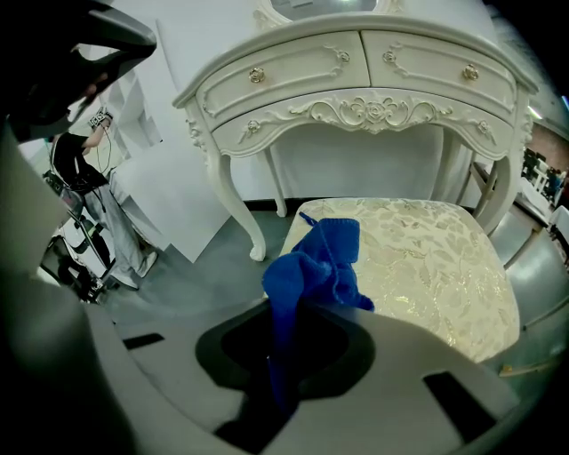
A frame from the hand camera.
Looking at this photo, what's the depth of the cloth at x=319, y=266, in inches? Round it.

It's about 4 in away.

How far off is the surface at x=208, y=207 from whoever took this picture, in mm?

The depth is 937 mm.

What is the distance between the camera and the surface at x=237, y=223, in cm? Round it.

Roughly 105 cm.

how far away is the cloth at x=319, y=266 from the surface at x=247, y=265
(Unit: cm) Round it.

Looks like 71 cm.

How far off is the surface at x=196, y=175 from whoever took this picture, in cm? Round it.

Depth: 80 cm.

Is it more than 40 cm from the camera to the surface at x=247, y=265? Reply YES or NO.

YES

